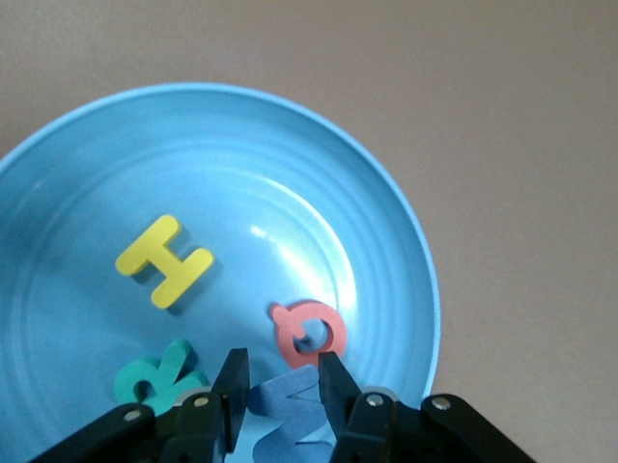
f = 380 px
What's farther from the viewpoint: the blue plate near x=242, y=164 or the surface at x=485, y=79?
The surface at x=485, y=79, by depth.
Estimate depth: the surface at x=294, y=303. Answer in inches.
I'd say 6.8 inches.
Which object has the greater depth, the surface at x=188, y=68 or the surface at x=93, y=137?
It would be the surface at x=188, y=68.
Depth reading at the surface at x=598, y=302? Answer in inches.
It's 8.2 inches away.
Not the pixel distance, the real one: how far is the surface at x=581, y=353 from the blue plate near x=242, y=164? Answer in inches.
Estimated: 8.3 inches.
